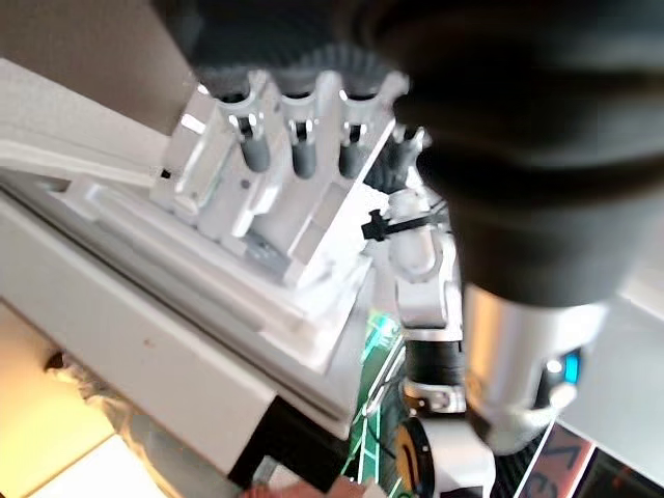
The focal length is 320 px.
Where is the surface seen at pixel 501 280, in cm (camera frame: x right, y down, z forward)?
(3.7, 0.3, 7.3)

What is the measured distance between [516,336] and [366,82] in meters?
0.086

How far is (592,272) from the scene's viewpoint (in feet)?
0.210

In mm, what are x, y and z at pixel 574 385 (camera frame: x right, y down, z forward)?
(67, 33, 92)

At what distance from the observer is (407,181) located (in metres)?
0.330

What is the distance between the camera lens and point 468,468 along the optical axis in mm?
272

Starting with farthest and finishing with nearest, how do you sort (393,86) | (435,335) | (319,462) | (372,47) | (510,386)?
(435,335), (393,86), (319,462), (510,386), (372,47)

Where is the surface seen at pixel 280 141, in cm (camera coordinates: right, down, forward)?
(-4.2, -9.3, 24.0)

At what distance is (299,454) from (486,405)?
9.0cm

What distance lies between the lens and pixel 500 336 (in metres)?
0.085

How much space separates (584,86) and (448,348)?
0.287 meters

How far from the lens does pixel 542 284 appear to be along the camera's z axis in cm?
6.8

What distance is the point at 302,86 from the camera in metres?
0.120

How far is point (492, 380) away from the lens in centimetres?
9.6

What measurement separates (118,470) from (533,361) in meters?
1.815

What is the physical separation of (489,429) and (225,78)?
0.140m

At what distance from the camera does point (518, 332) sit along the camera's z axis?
0.081 m

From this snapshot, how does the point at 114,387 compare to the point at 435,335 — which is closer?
the point at 114,387

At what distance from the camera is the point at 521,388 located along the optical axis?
93 millimetres

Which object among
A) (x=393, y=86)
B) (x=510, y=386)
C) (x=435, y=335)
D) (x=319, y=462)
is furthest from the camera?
(x=435, y=335)

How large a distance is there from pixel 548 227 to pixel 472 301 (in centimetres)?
3.2

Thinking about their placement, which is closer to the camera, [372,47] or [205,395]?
[372,47]

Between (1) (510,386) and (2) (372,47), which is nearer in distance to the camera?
(2) (372,47)
